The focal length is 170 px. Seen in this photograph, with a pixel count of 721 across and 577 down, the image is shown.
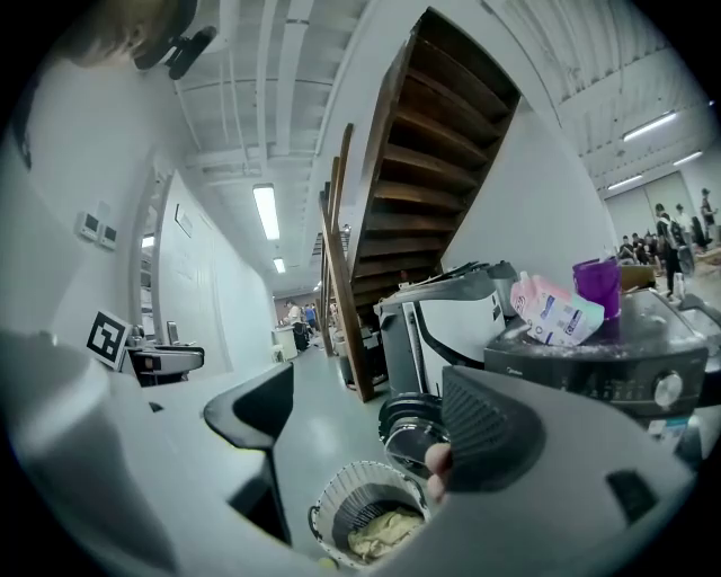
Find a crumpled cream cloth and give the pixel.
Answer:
[389, 531]

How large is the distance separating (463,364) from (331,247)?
150.1 centimetres

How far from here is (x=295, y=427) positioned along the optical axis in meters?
1.281

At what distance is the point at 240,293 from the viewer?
217.3cm

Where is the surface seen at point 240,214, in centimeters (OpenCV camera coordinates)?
(-182.1, -103.2, 201.6)

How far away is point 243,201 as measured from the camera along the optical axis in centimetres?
178.2

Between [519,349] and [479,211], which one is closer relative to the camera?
[519,349]

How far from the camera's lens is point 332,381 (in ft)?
7.309

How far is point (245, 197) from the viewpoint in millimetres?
1733

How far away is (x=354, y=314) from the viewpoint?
65.76 inches

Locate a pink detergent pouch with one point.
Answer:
(552, 312)

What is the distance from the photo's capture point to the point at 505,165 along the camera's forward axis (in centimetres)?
111.2

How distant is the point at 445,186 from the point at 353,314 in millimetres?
1527

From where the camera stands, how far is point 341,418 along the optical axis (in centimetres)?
137.2

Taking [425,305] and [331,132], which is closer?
[425,305]

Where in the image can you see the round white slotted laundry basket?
(336,497)

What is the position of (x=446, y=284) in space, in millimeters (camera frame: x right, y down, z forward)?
(374, -6, 747)

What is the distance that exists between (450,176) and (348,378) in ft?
7.746

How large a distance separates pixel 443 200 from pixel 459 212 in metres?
0.385

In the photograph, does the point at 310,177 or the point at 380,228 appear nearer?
the point at 380,228
